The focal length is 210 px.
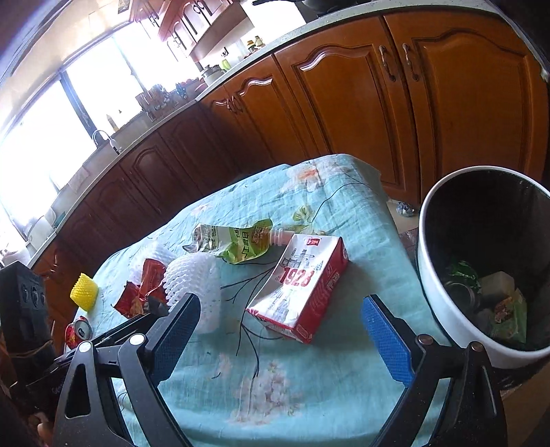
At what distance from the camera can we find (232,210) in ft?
1.147

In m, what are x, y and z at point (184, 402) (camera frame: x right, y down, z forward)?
(-0.092, 0.162, 0.143)

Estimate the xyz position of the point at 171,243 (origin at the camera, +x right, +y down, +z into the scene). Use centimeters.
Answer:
(-21.3, 1.5, 37.9)

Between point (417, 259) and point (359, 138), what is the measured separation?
2.219 ft

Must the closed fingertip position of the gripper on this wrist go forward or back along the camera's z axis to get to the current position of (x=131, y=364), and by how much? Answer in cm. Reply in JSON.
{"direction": "back", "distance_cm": 7.8}

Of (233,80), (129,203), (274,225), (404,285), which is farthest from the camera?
(129,203)

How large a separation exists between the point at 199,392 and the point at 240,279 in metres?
0.132

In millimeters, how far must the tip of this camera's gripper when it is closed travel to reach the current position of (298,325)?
26

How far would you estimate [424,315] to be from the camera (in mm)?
117

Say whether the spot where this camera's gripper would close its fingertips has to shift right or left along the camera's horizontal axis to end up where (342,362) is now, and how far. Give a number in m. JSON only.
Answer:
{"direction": "right", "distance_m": 0.043}

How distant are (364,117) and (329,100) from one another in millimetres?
146

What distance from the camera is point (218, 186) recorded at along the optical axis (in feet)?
5.093

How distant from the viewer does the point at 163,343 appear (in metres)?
0.070

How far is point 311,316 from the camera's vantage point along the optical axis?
144 millimetres

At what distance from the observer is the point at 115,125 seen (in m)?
1.258

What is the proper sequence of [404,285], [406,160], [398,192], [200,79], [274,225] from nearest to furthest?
1. [404,285]
2. [274,225]
3. [406,160]
4. [398,192]
5. [200,79]

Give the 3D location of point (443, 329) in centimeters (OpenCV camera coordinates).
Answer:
(11.5, 6.6, 10.5)

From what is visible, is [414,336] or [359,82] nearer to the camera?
[414,336]

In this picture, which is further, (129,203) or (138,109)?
(138,109)

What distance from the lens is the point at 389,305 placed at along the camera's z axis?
13.5 centimetres

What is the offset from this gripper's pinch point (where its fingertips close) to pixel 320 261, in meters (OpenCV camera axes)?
(0.030, -0.017, 0.031)

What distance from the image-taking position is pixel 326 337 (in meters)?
0.145

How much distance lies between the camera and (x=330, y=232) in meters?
0.216

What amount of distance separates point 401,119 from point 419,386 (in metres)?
0.693

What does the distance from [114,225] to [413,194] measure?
171.5cm

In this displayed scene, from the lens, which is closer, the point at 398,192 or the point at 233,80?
the point at 398,192

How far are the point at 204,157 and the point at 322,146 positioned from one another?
950 mm
